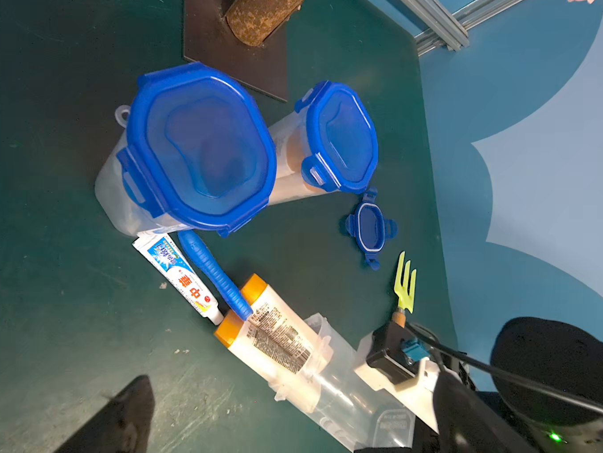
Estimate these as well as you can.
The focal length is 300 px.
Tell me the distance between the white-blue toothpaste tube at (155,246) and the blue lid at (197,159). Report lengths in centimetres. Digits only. 14.4
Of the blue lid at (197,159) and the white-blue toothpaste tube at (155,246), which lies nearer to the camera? blue lid
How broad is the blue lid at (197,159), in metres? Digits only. 0.084
